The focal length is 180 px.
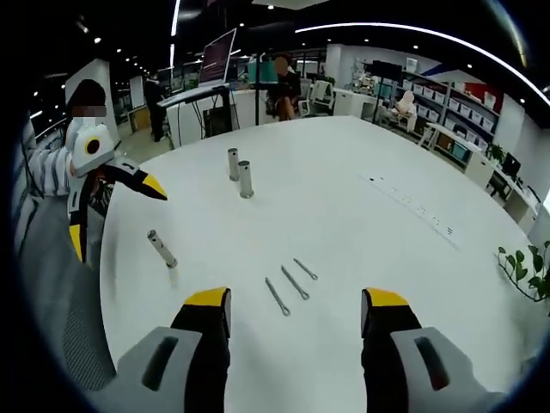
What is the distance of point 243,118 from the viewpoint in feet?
6.27

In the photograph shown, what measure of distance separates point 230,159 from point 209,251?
18.4 centimetres

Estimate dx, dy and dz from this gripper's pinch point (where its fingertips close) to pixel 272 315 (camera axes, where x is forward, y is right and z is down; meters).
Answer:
(0.048, -0.020, 0.052)

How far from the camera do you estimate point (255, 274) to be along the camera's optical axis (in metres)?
0.21

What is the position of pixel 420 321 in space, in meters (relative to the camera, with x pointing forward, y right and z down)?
(0.153, 0.172, 0.143)

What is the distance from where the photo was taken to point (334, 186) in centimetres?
35.6

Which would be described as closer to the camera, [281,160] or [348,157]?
[281,160]

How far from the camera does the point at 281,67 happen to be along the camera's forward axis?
137.8cm

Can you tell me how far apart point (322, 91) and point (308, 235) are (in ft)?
11.27

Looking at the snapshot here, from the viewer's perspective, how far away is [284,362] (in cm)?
13.3

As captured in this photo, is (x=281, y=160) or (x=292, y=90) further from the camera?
(x=292, y=90)

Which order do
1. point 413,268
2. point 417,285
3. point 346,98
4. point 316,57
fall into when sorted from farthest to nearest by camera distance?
point 316,57 → point 346,98 → point 413,268 → point 417,285

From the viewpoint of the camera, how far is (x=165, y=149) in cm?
231.8

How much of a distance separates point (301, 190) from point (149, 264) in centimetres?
29.1

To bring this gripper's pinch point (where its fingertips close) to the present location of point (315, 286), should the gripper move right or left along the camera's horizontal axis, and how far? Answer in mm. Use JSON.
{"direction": "right", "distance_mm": 30}

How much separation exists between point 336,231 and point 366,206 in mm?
96

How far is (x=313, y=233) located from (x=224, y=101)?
790 mm

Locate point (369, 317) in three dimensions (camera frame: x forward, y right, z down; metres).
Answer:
(0.074, 0.042, 0.055)

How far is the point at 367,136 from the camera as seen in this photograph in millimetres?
639

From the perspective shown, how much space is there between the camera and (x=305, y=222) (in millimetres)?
280

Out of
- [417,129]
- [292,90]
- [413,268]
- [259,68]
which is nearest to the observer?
[413,268]

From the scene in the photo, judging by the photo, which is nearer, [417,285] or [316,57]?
[417,285]

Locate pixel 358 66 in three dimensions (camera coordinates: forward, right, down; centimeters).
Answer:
(384.4, 212.5, -426.4)

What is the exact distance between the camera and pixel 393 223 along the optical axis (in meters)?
0.28

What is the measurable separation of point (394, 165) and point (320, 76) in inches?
227.95

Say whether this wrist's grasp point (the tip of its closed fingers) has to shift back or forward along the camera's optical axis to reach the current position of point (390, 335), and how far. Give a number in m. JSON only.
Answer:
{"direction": "back", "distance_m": 0.072}

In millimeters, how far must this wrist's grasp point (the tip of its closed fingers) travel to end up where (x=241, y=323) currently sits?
88
